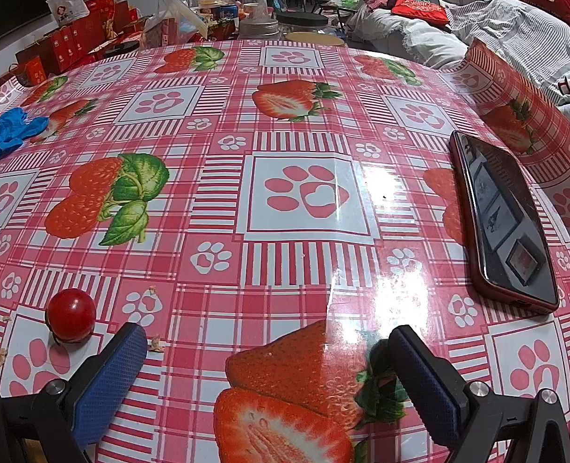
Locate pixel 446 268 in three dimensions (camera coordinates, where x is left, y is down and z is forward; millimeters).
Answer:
(-89, 19, 139)

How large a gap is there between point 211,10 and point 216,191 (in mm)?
909

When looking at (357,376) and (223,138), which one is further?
(223,138)

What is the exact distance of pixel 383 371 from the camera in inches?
4.13

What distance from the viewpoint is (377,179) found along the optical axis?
17.8cm

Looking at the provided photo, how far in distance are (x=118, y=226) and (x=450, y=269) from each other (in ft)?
0.613

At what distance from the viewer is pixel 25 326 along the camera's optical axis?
100 millimetres

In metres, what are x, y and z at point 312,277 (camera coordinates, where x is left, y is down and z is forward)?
(-0.013, 0.021, 0.131)

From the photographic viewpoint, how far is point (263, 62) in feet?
0.994

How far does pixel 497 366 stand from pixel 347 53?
1.293 feet

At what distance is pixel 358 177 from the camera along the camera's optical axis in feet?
0.583

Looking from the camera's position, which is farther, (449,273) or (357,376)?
(449,273)

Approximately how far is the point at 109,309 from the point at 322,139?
175mm

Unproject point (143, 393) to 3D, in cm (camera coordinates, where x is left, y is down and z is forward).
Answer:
(5.6, 6.5, 9.3)

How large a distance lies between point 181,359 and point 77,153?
19.3 cm

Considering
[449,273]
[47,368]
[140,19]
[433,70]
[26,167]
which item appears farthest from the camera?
[140,19]

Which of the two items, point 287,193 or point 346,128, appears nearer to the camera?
point 287,193

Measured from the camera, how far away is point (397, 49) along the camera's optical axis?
54.15 inches

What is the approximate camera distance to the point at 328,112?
9.06 inches

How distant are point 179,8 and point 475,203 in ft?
2.189

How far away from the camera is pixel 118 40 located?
1.595 m

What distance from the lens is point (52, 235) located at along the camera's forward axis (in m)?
0.137

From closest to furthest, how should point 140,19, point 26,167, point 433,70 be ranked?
point 26,167 < point 433,70 < point 140,19
